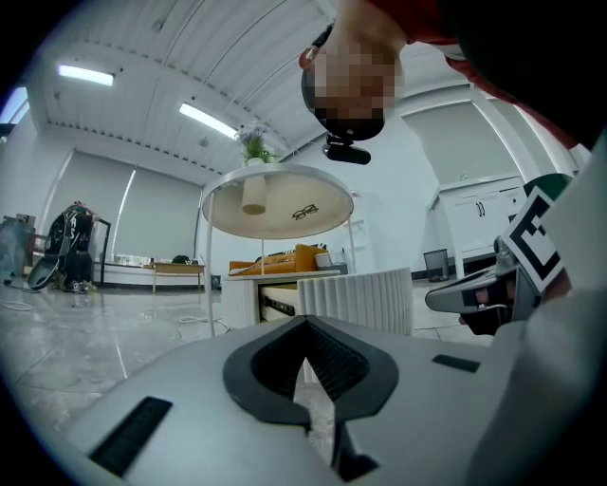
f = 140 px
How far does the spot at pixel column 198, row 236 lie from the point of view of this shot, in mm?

2968 millimeters

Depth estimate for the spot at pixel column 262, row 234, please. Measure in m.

0.79 meters

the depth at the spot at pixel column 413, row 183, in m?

1.51 meters

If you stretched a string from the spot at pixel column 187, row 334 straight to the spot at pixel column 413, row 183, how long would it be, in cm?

243 centimeters

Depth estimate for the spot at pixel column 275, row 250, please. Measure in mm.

2793 millimeters

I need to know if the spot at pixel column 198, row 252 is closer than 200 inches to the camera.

yep

